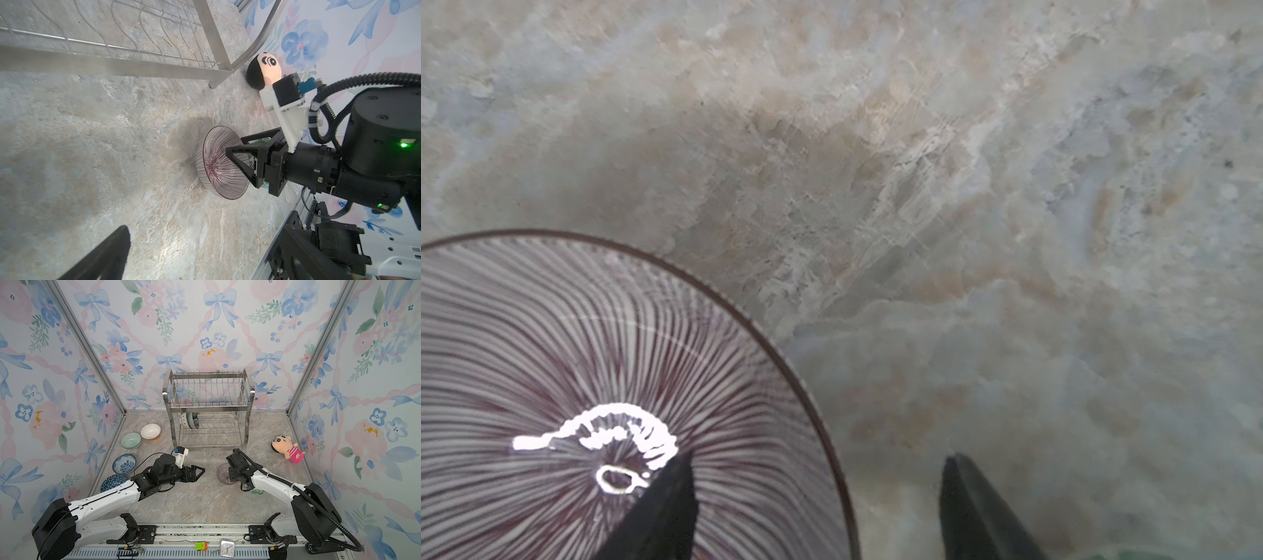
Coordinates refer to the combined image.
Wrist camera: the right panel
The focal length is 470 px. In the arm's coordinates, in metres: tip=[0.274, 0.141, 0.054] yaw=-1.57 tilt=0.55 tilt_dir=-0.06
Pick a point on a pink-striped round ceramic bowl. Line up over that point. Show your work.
Pink-striped round ceramic bowl: pixel (471, 409)
Going straight down, the gripper lands at: (811, 480)
Error right in the image ≈ -0.072 m
Error up in the image ≈ 0.011 m
Image right, in the arm's axes = (cos(yaw), sin(yaw)) = (cos(-1.57), sin(-1.57)) = (0.001, -1.000)
Image up, in the arm's axes = (-sin(yaw), cos(yaw)) = (1.000, 0.001)
Move = error right × image right + error up × image up = -0.072 × (0.001, -1.000) + 0.011 × (1.000, 0.001) = (0.011, 0.072) m
New position = tip + move = (0.274, 0.141) + (0.011, 0.072) = (0.285, 0.213) m
Length of the move = √(0.011² + 0.072²) = 0.073 m
Already lined up (within 0.02 m)? 0.073 ≥ 0.02, so no
